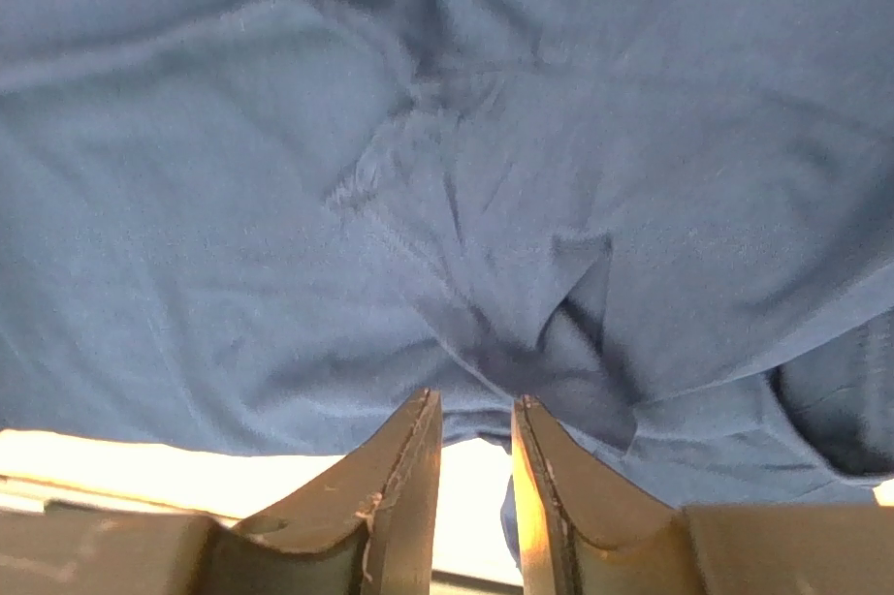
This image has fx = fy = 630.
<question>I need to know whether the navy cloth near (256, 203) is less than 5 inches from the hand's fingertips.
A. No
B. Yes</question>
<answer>A</answer>
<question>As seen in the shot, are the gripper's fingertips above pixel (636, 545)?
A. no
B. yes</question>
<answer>B</answer>
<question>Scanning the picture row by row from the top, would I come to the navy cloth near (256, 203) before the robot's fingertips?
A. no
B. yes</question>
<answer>B</answer>
